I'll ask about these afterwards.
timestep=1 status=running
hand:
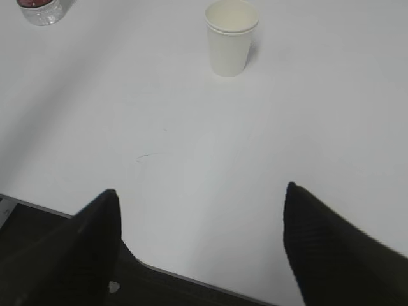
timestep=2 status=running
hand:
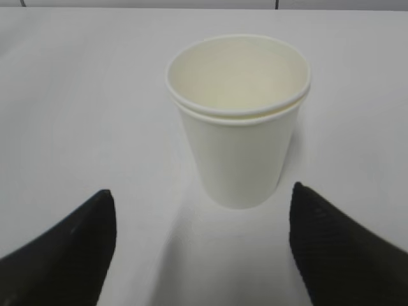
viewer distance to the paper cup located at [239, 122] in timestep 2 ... 141 mm.
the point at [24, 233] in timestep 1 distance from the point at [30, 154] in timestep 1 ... 881 mm.
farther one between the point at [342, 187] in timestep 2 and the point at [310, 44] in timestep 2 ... The point at [310, 44] in timestep 2.
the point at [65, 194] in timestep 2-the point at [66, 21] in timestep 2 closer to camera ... The point at [65, 194] in timestep 2.
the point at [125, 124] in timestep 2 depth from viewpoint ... 278 mm.
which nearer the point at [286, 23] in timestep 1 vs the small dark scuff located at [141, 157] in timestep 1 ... The small dark scuff located at [141, 157] in timestep 1.
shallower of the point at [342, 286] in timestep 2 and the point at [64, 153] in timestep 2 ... The point at [342, 286] in timestep 2.
